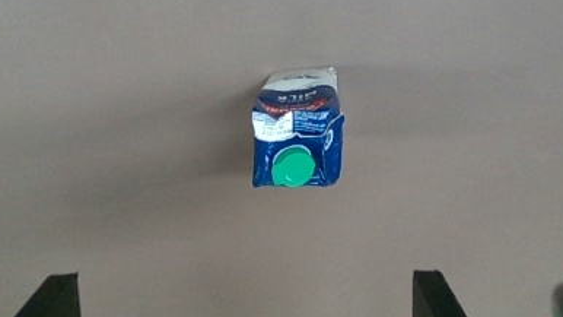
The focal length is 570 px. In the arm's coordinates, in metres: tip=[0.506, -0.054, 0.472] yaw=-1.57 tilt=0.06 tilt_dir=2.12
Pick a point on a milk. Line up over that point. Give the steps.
Milk: at (298, 132)
Going straight down, the gripper lands at: (291, 66)
Error right in the image ≈ 0.010 m
Error up in the image ≈ -0.026 m
Image right, in the arm's axes = (cos(yaw), sin(yaw)) = (cos(-1.57), sin(-1.57)) = (0.001, -1.000)
Image up, in the arm's axes = (-sin(yaw), cos(yaw)) = (1.000, 0.001)
Move = error right * image right + error up * image up = 0.010 * (0.001, -1.000) + (-0.026) * (1.000, 0.001) = (-0.026, -0.010) m
Goal = tip + move = (0.506, -0.054) + (-0.026, -0.010) = (0.480, -0.064) m
Distance to move = sqrt((-0.026)^2 + (-0.010)^2) = 0.028 m
Lined up before moving (within 0.02 m)? 0.028 >= 0.02, so no
